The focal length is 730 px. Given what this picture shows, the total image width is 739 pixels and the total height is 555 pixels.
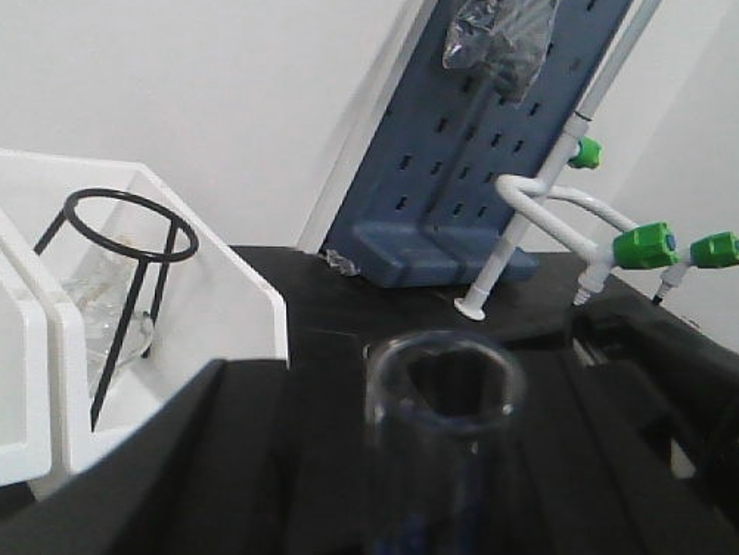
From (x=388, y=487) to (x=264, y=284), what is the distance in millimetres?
430

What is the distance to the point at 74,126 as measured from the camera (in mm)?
613

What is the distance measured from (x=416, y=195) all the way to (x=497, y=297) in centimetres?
22.7

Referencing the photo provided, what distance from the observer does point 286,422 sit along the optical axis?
0.095 metres

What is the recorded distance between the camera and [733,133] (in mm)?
1243

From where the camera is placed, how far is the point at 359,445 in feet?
0.289

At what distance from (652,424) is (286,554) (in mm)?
68

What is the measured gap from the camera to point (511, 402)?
0.091 meters

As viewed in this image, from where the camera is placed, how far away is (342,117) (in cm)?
83.5

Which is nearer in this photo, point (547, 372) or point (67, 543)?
point (67, 543)

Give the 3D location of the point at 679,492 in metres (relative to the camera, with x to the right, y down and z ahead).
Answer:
(0.034, 0.024, 0.082)

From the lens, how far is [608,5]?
3.129ft

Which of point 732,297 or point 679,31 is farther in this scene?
point 732,297

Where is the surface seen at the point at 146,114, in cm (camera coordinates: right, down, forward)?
(-20.1, -14.7, 65.6)

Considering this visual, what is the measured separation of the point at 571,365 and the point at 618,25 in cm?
102.1

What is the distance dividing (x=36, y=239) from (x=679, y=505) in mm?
514

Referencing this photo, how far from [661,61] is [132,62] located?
92.1cm

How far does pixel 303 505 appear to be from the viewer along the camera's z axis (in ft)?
0.271

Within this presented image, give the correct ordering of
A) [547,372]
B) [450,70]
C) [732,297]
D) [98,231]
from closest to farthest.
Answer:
[547,372] → [98,231] → [450,70] → [732,297]

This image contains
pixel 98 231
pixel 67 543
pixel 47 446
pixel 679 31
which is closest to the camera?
pixel 67 543

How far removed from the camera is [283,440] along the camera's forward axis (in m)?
0.093

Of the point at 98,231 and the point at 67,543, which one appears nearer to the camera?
the point at 67,543

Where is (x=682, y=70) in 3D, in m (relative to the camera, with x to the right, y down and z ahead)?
(0.555, -0.368, 1.261)
